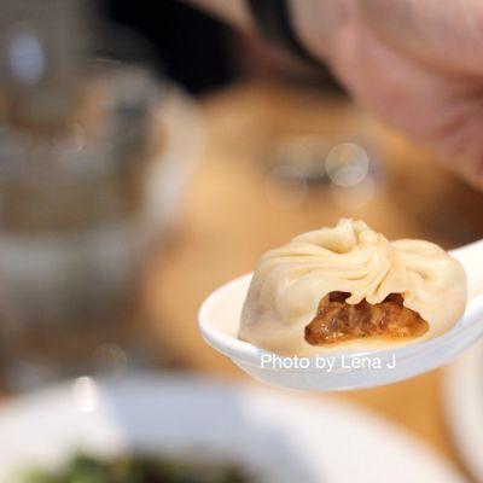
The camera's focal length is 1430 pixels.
Judging from the image, the dumpling wrapper is about 4.7 cm long.
From the viewpoint of this photo, the dumpling wrapper is 30.7 cm away.
